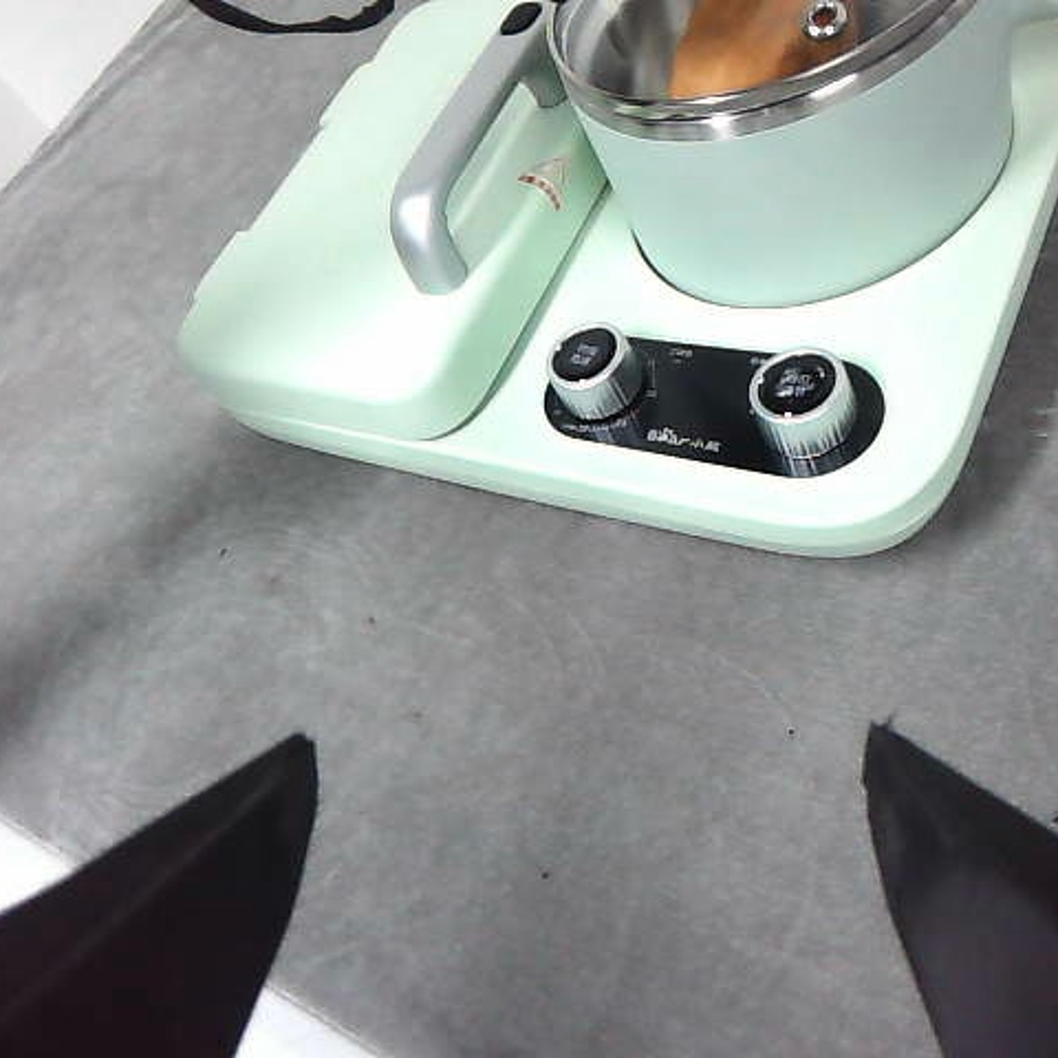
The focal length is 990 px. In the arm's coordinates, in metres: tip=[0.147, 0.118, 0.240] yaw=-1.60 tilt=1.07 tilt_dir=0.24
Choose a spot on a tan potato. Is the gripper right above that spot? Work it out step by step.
Tan potato: at (739, 42)
Going straight down, the gripper lands at: (915, 1052)
Offset right in the image ≈ 0.019 m (measured parallel to the ground, though from here the point appears left of the landing spot)
Offset up in the image ≈ 0.281 m
Image right, in the arm's axes = (cos(yaw), sin(yaw)) = (cos(-1.60), sin(-1.60)) = (-0.029, -1.000)
Image up, in the arm's axes = (-sin(yaw), cos(yaw)) = (1.000, -0.029)
Move = offset right × image right + offset up × image up = 0.019 × (-0.029, -1.000) + 0.281 × (1.000, -0.029) = (0.280, -0.027) m
Target = tip + move = (0.147, 0.118) + (0.280, -0.027) = (0.427, 0.091) m
Distance to move = √(0.280² + (-0.027)²) = 0.281 m
Lined up (within 0.02 m)? 0.281 ≥ 0.02, so no
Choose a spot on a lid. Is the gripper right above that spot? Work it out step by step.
Lid: at (309, 329)
Going straight down, the gripper lands at: (915, 1052)
Offset right in the image ≈ -0.188 m
Offset up in the image ≈ 0.274 m
Image right, in the arm's axes = (cos(yaw), sin(yaw)) = (cos(-1.60), sin(-1.60)) = (-0.029, -1.000)
Image up, in the arm's axes = (-sin(yaw), cos(yaw)) = (1.000, -0.029)
Move = offset right × image right + offset up × image up = -0.188 × (-0.029, -1.000) + 0.274 × (1.000, -0.029) = (0.279, 0.180) m
Target = tip + move = (0.147, 0.118) + (0.279, 0.180) = (0.426, 0.298) m
Distance to move = √(0.279² + 0.180²) = 0.332 m
Lined up (within 0.02 m)? 0.332 ≥ 0.02, so no
